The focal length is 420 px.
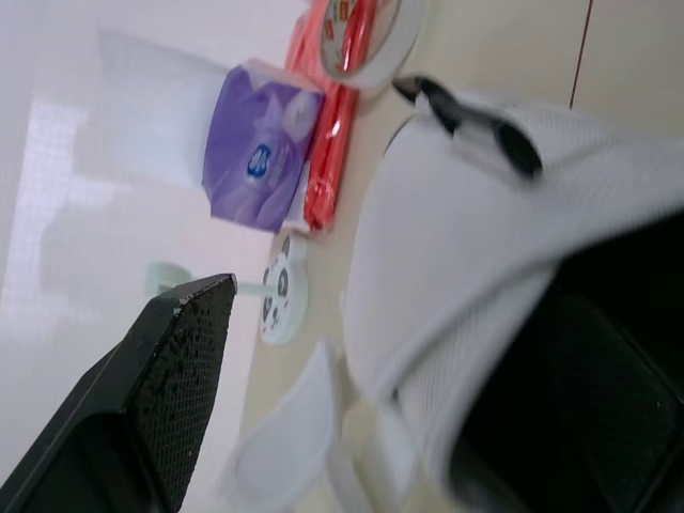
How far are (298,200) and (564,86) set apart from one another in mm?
235

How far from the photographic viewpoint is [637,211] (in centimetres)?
6.8

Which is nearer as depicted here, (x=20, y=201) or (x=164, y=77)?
(x=164, y=77)

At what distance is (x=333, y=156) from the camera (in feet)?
1.04

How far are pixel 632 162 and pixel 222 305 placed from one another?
0.08 meters

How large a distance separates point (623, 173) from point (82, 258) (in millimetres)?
669

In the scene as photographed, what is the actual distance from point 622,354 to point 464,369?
2.7 centimetres

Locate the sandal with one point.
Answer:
[502, 246]

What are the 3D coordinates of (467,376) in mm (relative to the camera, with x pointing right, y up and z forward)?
(24, -23, 81)

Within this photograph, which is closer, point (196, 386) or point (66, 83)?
point (196, 386)

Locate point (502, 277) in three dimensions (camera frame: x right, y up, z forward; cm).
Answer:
(2.8, -0.3, 7.5)

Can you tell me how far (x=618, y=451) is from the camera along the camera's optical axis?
2.54 inches

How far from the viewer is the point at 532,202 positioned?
2.94 inches

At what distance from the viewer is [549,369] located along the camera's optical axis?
0.08 metres

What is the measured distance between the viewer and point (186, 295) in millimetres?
77

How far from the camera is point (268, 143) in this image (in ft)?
1.06

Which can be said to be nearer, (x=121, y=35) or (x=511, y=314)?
(x=511, y=314)

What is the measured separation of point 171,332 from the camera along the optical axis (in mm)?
66
